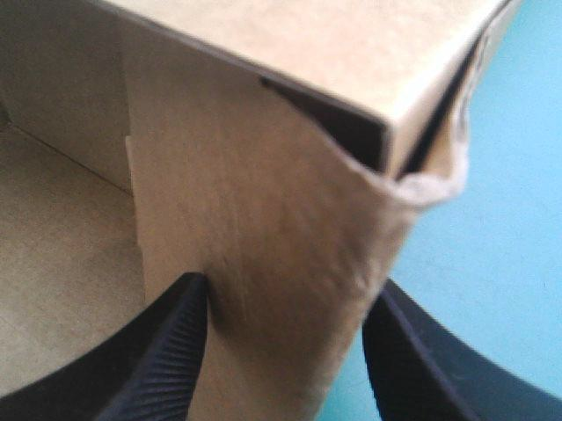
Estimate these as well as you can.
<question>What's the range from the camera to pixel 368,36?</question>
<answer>~8.2 centimetres</answer>
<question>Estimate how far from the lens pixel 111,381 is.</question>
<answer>~7.1 centimetres</answer>
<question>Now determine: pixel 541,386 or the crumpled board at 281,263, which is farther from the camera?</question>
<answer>pixel 541,386</answer>
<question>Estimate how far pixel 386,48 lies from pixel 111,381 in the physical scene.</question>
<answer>~7.4 centimetres</answer>
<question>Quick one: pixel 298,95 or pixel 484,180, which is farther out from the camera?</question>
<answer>pixel 484,180</answer>
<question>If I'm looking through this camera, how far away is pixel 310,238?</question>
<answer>~8.4 centimetres</answer>
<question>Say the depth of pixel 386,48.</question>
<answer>~8.0 centimetres</answer>
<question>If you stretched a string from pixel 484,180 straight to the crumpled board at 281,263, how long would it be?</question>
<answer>~22.4 centimetres</answer>
